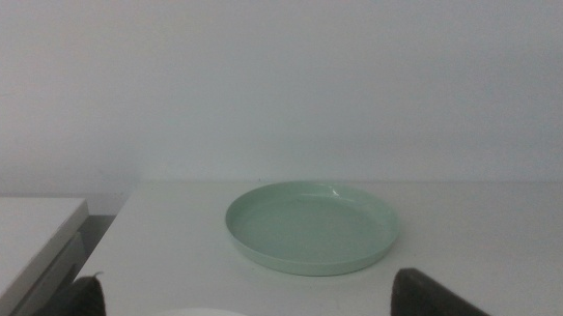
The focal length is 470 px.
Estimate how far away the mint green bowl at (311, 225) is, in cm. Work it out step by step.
Physical size ~ 18.8 cm
Opposite edges: (228, 228), (398, 228)
Size in the image = 398 - 228 = 170 px
Distance from the camera = focal length * physical size / size in the image = 470 * 18.8 / 170 = 52.0 cm
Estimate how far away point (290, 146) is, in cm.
64.4
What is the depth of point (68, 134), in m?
0.661
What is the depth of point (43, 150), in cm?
67.5
